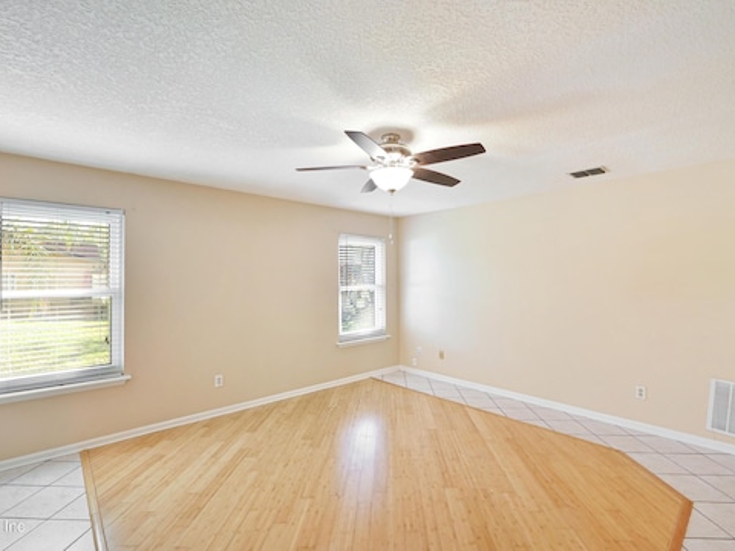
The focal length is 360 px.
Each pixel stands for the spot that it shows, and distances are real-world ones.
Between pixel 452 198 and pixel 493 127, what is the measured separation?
6.46ft

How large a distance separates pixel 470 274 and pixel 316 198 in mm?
2205

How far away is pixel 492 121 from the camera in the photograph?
216 centimetres

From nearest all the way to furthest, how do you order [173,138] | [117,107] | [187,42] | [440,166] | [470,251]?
[187,42]
[117,107]
[173,138]
[440,166]
[470,251]

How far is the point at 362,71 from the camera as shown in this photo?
165 centimetres

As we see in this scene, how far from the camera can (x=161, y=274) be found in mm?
3392

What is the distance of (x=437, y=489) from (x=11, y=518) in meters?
2.59

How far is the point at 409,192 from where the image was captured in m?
3.94

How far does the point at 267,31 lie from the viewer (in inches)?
54.6

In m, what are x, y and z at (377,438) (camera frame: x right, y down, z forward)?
(0.09, 1.45, 3.16)

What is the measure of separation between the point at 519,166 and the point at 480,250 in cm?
164

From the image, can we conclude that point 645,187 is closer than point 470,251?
Yes

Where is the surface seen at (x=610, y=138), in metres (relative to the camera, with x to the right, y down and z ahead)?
(1.69, -0.95, 2.44)

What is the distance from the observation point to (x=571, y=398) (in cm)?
375

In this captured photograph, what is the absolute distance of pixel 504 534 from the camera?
1.94 meters

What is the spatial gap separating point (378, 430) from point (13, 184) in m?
3.56

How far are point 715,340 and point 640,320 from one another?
0.52m

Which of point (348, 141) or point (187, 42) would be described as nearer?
point (187, 42)

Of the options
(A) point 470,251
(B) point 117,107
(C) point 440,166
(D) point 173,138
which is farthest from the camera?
(A) point 470,251

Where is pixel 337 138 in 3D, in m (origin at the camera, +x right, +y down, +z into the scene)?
(-0.20, -0.93, 2.40)

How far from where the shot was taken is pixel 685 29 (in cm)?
137

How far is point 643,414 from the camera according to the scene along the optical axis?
3269 mm

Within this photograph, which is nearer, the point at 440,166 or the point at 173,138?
the point at 173,138
